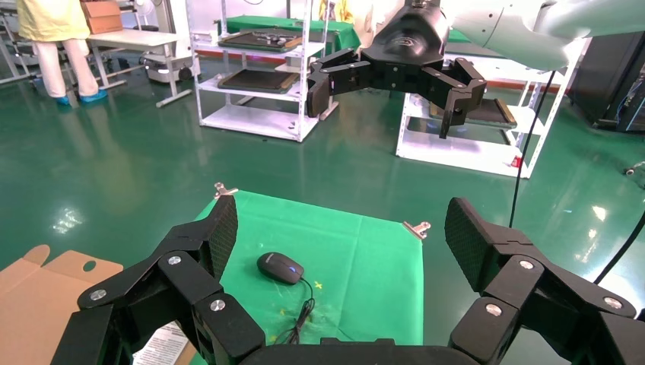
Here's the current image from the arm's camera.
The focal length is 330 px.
Give the pixel coordinates of a mouse. It may not be in the frame, in which case answer NOT_FOUND.
(281, 268)
